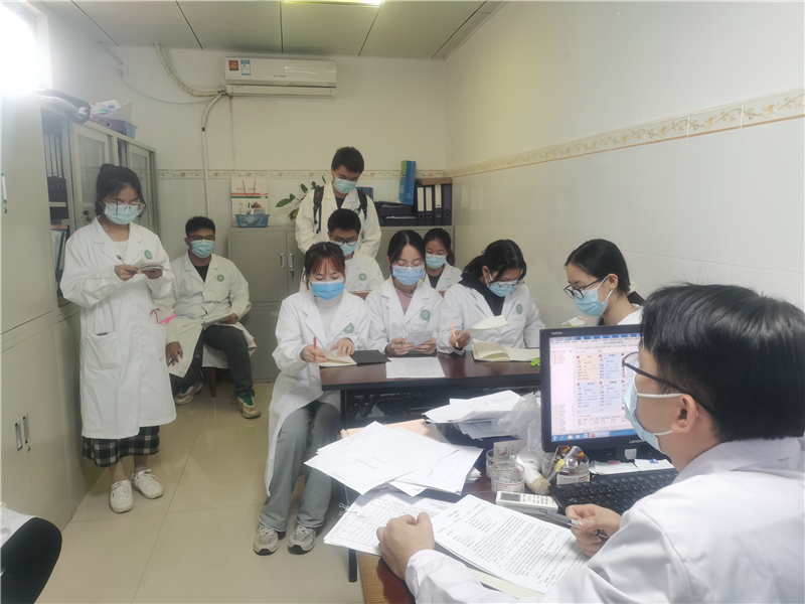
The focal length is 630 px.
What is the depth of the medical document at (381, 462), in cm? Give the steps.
Edges: (306, 463), (456, 449)
Actual size ≈ 35.2 cm
Size in pixels = √((456 − 306)² + (463 − 449)²) = 151 px
Distance = focal length × actual size ÷ size in pixels = 630 × 35.2 ÷ 151 = 146.9 cm
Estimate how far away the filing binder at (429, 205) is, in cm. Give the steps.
Edges: (428, 185), (429, 225)
Actual size ≈ 32.2 cm
Size in pixels = √((429 − 428)² + (225 − 185)²) = 40 px
Distance = focal length × actual size ÷ size in pixels = 630 × 32.2 ÷ 40 = 507.1 cm
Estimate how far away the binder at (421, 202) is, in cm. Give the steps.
Edges: (419, 184), (421, 225)
Actual size ≈ 32.5 cm
Size in pixels = √((421 − 419)² + (225 − 184)²) = 41 px
Distance = focal length × actual size ÷ size in pixels = 630 × 32.5 ÷ 41 = 499.4 cm
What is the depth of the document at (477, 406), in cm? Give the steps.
Edges: (423, 414), (520, 399)
Actual size ≈ 24.5 cm
Size in pixels = √((520 − 423)² + (414 − 399)²) = 98 px
Distance = focal length × actual size ÷ size in pixels = 630 × 24.5 ÷ 98 = 157.5 cm
